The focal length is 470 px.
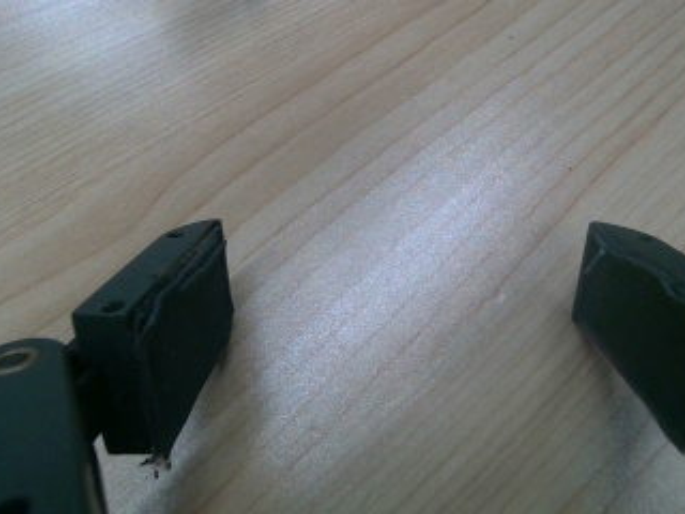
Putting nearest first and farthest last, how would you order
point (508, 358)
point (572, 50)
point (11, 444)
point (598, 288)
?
point (11, 444)
point (598, 288)
point (508, 358)
point (572, 50)

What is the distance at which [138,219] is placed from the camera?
0.12m

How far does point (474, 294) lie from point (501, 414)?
2.7cm

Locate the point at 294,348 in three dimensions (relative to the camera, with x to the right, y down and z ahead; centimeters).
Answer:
(-1.0, 2.0, 10.3)

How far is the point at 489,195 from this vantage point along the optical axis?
117 mm

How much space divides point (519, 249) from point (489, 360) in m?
0.03

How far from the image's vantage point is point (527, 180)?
11.8 centimetres

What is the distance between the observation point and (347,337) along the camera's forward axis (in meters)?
0.10

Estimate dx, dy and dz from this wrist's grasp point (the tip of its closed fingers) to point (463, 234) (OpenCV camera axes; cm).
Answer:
(1.7, -0.1, 0.5)

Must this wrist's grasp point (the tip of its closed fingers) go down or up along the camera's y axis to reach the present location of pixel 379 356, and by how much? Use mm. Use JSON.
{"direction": "down", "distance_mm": 26}

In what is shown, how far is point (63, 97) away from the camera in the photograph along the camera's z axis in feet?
0.44

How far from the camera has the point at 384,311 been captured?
0.345ft

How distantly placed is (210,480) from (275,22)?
12.8 centimetres

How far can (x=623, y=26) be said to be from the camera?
0.460ft

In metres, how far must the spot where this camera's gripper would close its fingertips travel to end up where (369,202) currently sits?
0.01

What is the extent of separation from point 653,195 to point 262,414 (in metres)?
0.11

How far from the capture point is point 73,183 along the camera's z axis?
12.3 cm

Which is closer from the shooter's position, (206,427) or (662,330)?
(662,330)

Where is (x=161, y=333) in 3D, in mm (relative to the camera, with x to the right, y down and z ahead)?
(-27, 11, 71)

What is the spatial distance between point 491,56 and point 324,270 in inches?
3.33

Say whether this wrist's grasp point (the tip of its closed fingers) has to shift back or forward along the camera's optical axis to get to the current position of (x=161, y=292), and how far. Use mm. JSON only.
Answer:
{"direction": "back", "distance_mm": 34}

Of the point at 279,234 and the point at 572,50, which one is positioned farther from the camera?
the point at 572,50

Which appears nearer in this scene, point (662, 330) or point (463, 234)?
point (662, 330)

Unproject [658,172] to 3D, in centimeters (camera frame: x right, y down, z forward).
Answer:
(8.4, -2.3, 11.7)

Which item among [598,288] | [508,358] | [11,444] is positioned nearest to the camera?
[11,444]

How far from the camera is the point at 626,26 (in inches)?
5.52

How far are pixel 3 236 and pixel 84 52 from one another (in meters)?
0.06
